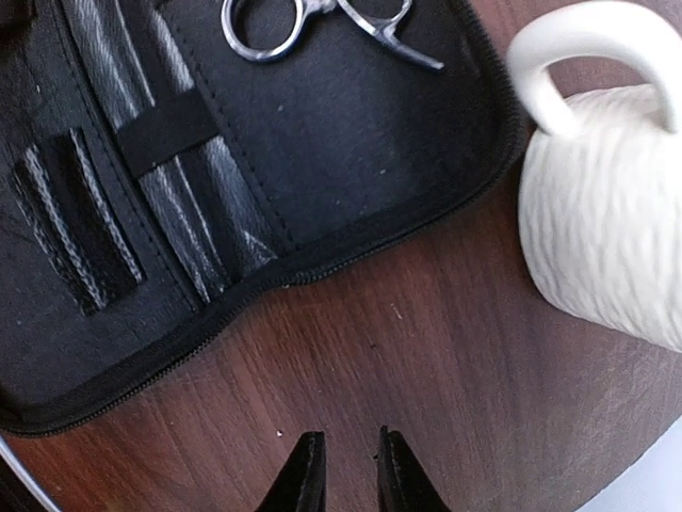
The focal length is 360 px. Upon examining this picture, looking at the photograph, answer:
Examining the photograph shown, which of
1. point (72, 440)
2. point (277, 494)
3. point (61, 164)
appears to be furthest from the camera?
point (72, 440)

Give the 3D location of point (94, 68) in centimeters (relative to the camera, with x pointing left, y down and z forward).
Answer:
(8.0, -5.9, 8.5)

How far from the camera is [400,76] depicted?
95 mm

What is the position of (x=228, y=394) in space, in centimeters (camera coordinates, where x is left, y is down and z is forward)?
(4.4, 5.2, 12.3)

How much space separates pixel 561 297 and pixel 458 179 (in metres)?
0.07

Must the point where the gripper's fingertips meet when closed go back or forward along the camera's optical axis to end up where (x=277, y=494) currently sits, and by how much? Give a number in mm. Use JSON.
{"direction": "back", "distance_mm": 30}

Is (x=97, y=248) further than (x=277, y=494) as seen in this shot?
Yes

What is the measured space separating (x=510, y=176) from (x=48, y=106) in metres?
0.17

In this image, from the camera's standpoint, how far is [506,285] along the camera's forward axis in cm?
13.8

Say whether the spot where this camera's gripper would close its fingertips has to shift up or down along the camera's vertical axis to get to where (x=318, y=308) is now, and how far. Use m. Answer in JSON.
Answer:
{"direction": "up", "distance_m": 0.036}

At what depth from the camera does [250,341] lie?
0.12 meters

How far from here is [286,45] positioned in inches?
3.49

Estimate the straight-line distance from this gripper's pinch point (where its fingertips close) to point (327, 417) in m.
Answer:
0.04

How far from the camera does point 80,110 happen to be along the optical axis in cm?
8.5

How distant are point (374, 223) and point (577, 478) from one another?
241 millimetres

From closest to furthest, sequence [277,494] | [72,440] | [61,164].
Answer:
1. [277,494]
2. [61,164]
3. [72,440]

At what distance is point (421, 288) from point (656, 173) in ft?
0.29

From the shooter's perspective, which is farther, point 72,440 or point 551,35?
point 72,440

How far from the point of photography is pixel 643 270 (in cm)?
7.7

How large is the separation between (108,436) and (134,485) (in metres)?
0.03

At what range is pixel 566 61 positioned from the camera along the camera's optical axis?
0.13m

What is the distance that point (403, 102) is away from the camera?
0.321 feet

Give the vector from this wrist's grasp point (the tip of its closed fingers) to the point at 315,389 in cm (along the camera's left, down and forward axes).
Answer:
(1.3, -0.3, 3.7)

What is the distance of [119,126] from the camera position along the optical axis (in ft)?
0.30

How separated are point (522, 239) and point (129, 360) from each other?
14.5 centimetres

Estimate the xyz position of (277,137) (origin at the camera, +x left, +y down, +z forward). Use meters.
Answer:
(0.020, -0.034, 0.099)

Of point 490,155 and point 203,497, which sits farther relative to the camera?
point 203,497
